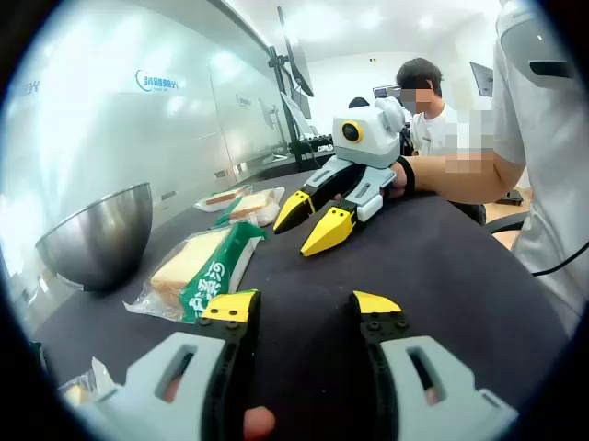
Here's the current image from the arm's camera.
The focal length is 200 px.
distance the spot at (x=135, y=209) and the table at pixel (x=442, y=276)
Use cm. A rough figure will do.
Best guess: 33 centimeters.

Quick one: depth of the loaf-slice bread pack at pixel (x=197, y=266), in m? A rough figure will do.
Roughly 0.15 meters from the viewpoint.

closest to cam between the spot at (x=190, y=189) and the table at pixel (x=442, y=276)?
It's the table at pixel (x=442, y=276).

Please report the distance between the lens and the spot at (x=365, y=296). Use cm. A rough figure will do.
Roughly 10 centimeters.

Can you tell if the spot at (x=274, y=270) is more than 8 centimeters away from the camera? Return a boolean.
True

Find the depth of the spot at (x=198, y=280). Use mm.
126 millimeters.

